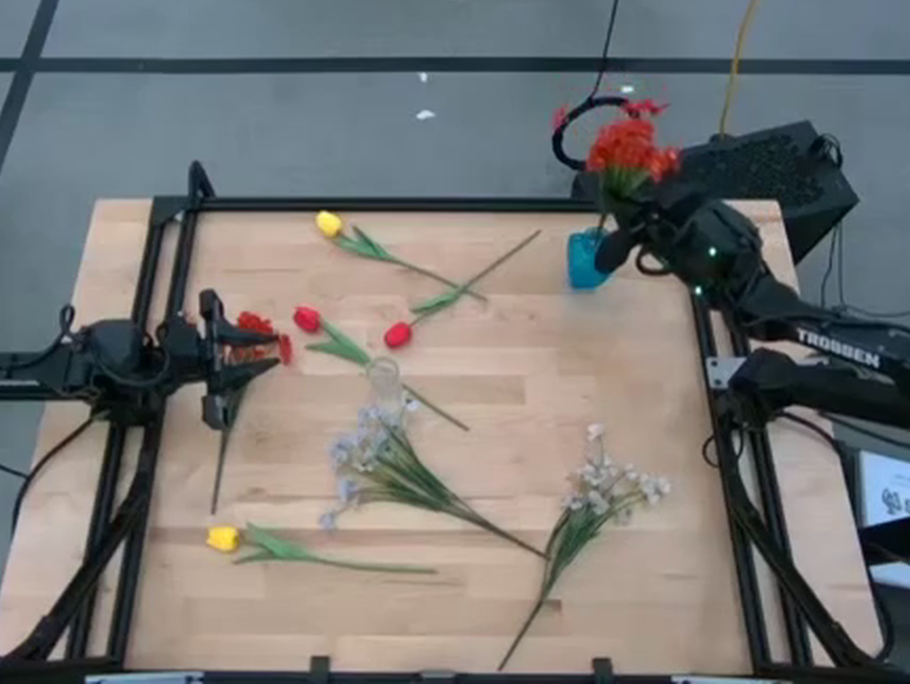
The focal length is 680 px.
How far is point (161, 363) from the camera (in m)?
0.852
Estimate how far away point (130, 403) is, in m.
0.917
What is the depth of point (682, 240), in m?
0.863
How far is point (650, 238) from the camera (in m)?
0.886
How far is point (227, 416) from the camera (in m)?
0.880
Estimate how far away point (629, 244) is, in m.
0.869
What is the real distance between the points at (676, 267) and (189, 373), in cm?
63.3
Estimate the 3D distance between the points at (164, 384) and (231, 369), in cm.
9.2
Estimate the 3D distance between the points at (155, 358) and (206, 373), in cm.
6.6
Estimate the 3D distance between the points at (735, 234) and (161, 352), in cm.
71.3
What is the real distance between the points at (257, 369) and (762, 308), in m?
0.627
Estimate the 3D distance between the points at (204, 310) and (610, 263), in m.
0.533
